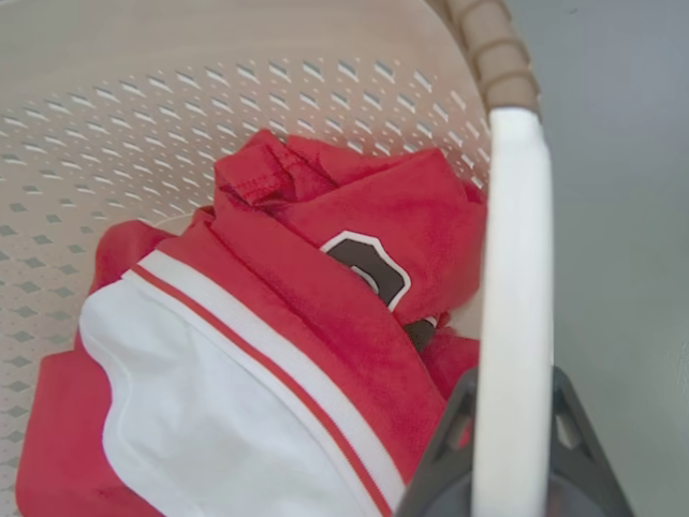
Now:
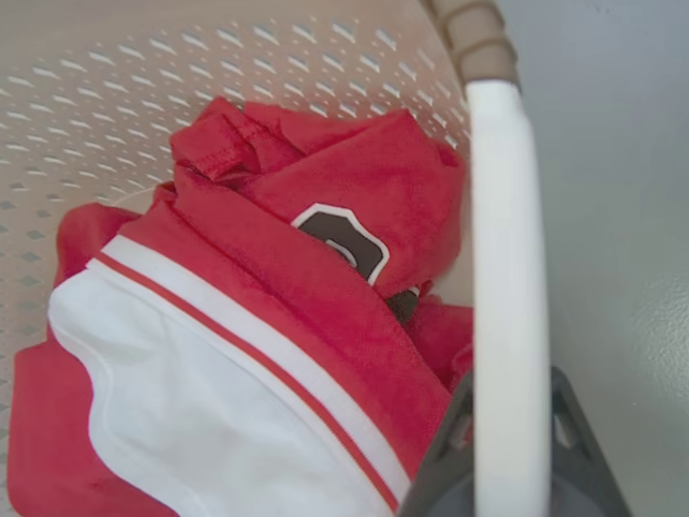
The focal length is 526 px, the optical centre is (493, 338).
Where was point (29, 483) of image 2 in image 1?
[38, 486]
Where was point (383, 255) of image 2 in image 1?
[405, 283]
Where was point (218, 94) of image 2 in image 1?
[263, 127]
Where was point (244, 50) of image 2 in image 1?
[291, 86]
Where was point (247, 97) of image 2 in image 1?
[290, 130]
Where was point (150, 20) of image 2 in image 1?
[209, 54]
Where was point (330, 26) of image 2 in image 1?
[372, 67]
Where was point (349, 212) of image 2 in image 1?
[376, 241]
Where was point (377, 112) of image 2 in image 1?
[409, 150]
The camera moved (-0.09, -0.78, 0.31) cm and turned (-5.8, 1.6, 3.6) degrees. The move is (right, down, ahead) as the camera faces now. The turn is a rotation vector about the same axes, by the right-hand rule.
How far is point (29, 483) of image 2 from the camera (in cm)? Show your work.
Same point in image 1: (38, 486)
Lens distortion: too large to triangulate
Estimated depth: about 20.9 cm
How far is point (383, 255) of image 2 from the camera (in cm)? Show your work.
Same point in image 1: (405, 283)
Lens distortion: small
Without the rotation = (405, 283) rotated by (5.8, -1.6, -3.6) degrees = (383, 234)
Shift in y = 234 - 255 = -21 px
Pixels from centre = 234 - 338 = -104 px
Depth = (focal length * move down - pixels from centre * move ahead) / shift = (526 * (-0.78) - (-104) * 0.31) / (-21) = (-410.28 - (-32.24)) / (-21) = -378.04 / (-21) = 18.0 cm
